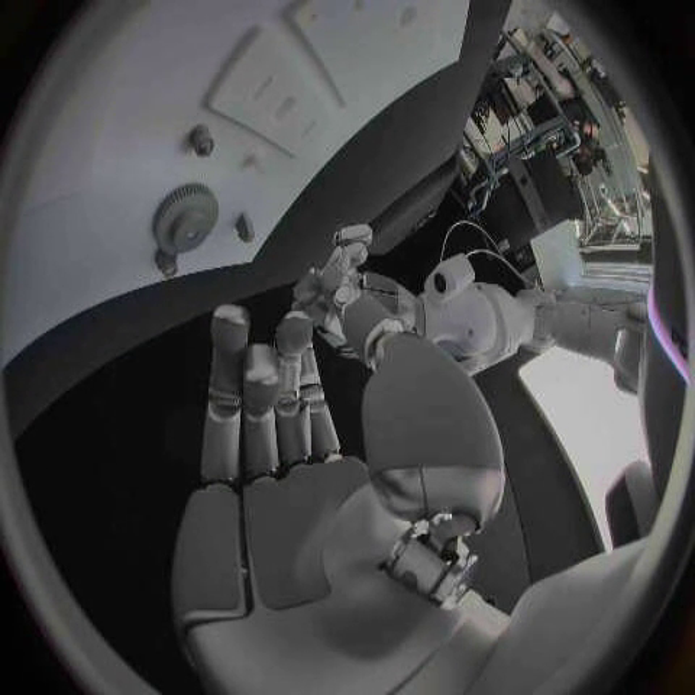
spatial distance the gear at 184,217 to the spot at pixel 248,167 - 0.07 m
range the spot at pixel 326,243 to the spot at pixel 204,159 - 0.44 m
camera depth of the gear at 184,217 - 0.11 m
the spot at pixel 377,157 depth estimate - 0.26 m
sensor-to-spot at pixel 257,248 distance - 0.28 m
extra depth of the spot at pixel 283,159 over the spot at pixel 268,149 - 0.02 m
